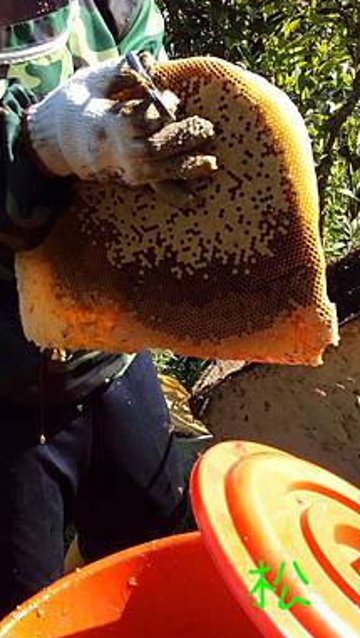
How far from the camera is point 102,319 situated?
5.05ft

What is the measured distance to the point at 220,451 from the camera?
1.57 meters

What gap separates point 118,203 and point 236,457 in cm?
41

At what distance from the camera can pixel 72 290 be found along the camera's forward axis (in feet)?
4.99

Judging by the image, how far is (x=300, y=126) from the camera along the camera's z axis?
143cm

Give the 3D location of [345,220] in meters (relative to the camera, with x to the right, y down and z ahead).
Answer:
(0.57, -0.34, 3.78)

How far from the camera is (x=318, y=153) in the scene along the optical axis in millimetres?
3620

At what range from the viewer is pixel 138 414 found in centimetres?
208

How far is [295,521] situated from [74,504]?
0.77 metres

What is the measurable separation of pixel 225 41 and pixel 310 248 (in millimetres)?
2082

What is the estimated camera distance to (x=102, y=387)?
200 centimetres

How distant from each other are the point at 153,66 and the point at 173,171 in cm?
16

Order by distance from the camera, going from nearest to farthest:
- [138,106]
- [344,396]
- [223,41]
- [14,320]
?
[138,106] < [14,320] < [344,396] < [223,41]

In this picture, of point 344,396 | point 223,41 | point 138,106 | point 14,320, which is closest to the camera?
point 138,106

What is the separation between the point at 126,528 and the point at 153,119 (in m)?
1.09

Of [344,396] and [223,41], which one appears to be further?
[223,41]

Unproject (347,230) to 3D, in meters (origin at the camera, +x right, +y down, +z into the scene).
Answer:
(0.57, -0.30, 3.74)

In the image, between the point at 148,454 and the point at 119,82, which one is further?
the point at 148,454

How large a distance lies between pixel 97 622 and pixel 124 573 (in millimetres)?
90

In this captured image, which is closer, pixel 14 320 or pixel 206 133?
pixel 206 133

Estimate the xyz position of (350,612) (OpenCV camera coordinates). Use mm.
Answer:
(214, 366, 1394)

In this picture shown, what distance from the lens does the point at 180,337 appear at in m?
1.52

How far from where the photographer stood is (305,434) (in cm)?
258
